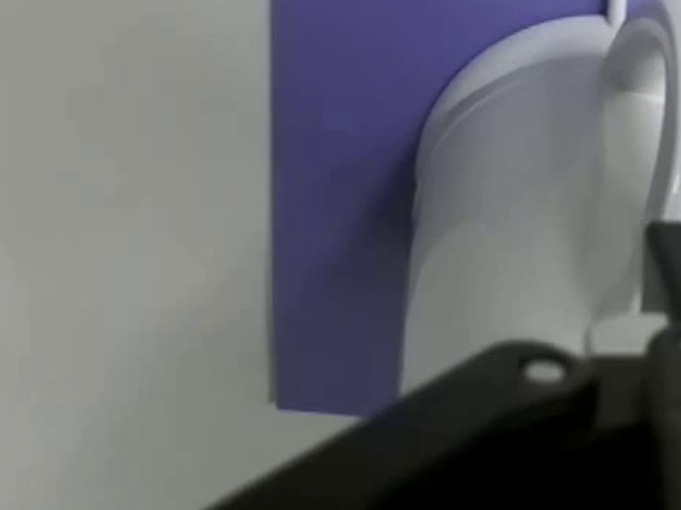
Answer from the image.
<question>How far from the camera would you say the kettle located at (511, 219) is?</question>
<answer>roughly 308 mm</answer>
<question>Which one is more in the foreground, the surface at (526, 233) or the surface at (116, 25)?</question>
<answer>the surface at (526, 233)</answer>
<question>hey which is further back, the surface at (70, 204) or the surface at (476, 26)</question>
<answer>the surface at (70, 204)</answer>
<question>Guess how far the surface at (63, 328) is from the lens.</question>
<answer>roughly 508 mm</answer>
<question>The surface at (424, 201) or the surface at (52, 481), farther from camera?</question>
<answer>the surface at (52, 481)</answer>
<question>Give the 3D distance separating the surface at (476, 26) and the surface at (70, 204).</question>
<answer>roughly 182 mm</answer>
